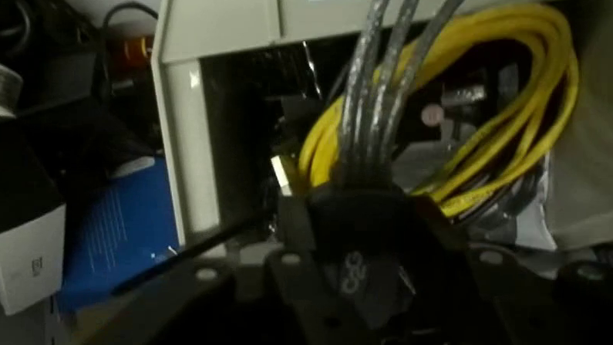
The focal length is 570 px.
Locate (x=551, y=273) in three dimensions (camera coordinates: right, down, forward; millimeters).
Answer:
(164, 68, 393)

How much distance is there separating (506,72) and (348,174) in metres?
0.160

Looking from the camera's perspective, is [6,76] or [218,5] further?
[6,76]

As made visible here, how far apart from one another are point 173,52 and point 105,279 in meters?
0.279

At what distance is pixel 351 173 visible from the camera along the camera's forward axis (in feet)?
0.542

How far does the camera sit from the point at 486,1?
0.744ft

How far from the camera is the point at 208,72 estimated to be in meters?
0.245

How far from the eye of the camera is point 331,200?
0.160 m

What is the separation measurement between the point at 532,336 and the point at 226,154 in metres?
0.185

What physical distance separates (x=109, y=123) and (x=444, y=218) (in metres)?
0.284

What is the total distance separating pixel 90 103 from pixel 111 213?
0.150 metres

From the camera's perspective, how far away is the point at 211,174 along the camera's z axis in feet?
0.800

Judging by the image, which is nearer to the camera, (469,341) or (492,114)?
(469,341)

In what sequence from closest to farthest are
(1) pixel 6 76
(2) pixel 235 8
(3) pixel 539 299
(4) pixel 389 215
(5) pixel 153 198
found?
(3) pixel 539 299, (4) pixel 389 215, (2) pixel 235 8, (1) pixel 6 76, (5) pixel 153 198

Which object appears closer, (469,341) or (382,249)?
(469,341)

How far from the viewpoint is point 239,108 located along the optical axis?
281mm

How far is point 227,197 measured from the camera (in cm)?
25.5

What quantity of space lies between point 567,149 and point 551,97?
0.029 metres

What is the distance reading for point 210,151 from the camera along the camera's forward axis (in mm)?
243

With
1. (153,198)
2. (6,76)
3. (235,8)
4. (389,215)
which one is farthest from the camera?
(153,198)

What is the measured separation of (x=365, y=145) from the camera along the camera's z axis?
0.539 ft

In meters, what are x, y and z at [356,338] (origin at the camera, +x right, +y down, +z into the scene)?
(0.008, 0.027, 0.091)

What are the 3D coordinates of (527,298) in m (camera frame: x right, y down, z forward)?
(0.041, 0.023, 0.107)
